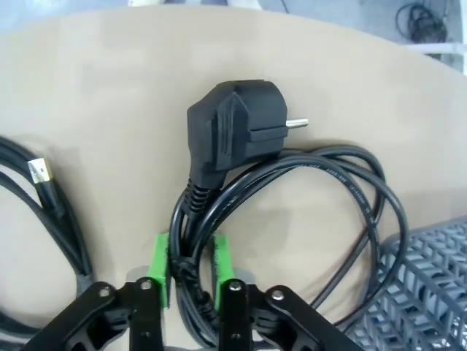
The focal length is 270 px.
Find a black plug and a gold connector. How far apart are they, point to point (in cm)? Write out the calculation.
Black plug: at (233, 134), depth ≈ 10.5 cm
Gold connector: at (41, 172), depth ≈ 11.1 cm
Gap in the image plane ≈ 10.0 cm
Depth gap = 11.1 - 10.5 = 0.6 cm
Distance = √(gap in the image plane² + depth gap²) = √(10.0² + 0.6²) = 10.0 cm
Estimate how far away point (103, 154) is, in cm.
12.7
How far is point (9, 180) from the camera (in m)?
0.103
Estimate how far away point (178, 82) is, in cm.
12.2
